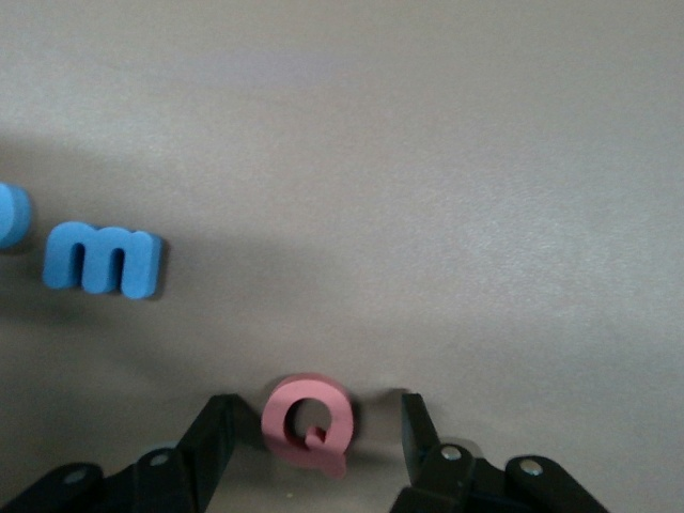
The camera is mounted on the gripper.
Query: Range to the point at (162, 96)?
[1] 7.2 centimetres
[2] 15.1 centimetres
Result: [2] 15.1 centimetres
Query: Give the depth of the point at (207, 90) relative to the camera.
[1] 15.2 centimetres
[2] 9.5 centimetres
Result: [1] 15.2 centimetres
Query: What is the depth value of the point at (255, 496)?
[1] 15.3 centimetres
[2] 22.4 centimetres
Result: [1] 15.3 centimetres
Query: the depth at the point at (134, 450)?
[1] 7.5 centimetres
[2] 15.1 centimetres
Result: [2] 15.1 centimetres
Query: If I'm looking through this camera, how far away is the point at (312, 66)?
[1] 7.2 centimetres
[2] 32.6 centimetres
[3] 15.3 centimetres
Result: [3] 15.3 centimetres
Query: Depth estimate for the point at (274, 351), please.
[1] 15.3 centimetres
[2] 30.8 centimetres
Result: [1] 15.3 centimetres
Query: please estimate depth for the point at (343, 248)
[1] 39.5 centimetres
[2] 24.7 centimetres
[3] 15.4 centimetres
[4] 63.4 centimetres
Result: [3] 15.4 centimetres
